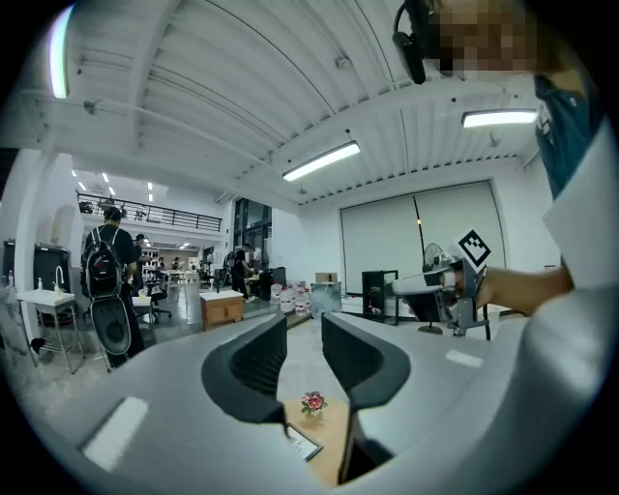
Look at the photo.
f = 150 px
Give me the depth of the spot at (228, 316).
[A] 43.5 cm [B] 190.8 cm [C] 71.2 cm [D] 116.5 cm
B
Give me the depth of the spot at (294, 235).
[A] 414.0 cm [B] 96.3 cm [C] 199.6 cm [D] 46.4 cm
A
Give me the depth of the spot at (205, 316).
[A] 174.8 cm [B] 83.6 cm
A
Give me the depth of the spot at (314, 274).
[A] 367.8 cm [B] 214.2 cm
A
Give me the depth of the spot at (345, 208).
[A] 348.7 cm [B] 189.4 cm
A
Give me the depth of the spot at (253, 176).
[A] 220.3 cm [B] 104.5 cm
A
